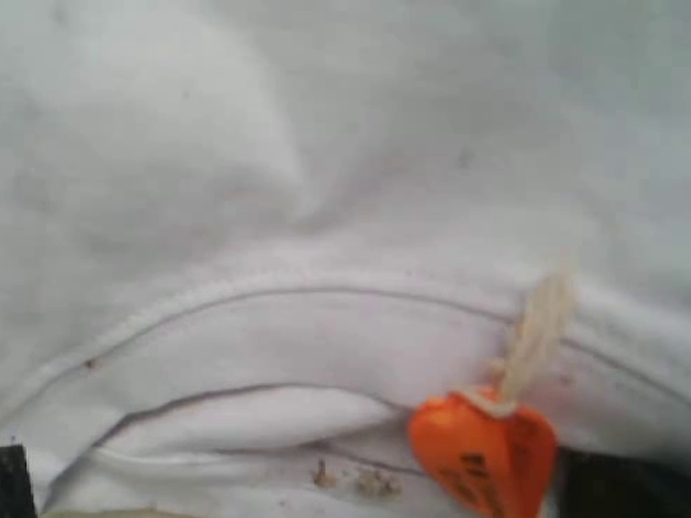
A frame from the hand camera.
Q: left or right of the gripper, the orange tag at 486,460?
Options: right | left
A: right
